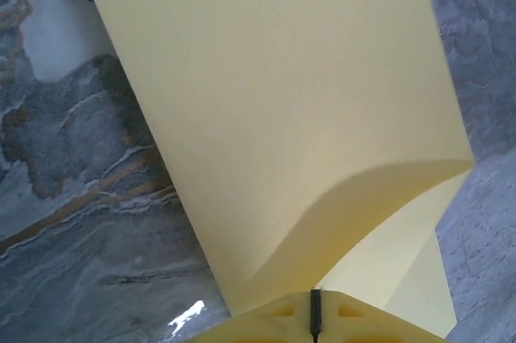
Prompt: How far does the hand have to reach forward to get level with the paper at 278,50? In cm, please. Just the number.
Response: 4.3

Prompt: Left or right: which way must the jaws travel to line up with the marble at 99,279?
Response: left

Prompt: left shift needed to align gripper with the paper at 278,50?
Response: yes

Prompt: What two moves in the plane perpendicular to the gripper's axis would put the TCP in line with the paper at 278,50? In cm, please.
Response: 1.0 left / 5.4 up

